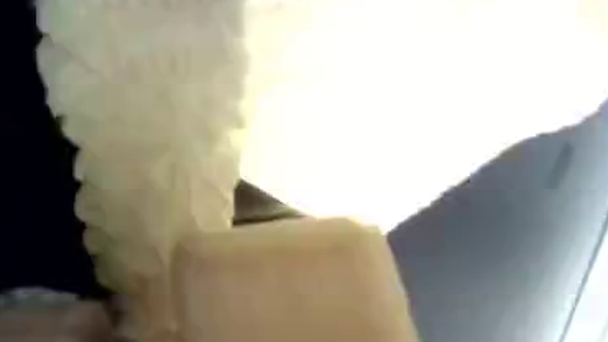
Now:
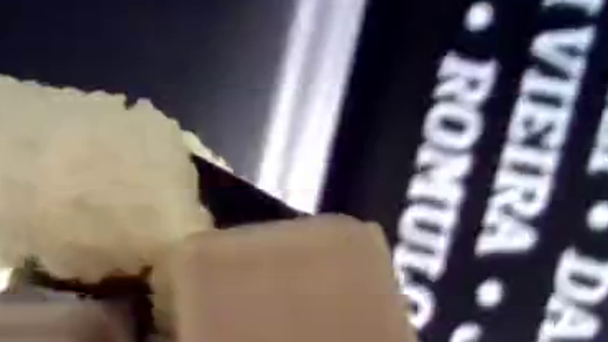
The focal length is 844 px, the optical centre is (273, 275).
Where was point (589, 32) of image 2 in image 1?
out of view
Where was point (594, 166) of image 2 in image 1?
out of view
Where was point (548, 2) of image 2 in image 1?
out of view
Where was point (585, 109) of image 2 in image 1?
out of view
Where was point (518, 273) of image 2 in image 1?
out of view
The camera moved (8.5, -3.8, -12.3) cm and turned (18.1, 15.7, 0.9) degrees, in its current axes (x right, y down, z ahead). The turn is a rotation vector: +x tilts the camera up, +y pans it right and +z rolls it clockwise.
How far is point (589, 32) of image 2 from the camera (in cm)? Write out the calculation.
In image 1: out of view, so can't triangulate
Depth ≈ 42.7 cm
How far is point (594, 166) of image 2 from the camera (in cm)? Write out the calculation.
In image 1: out of view, so can't triangulate
Depth ≈ 43.5 cm
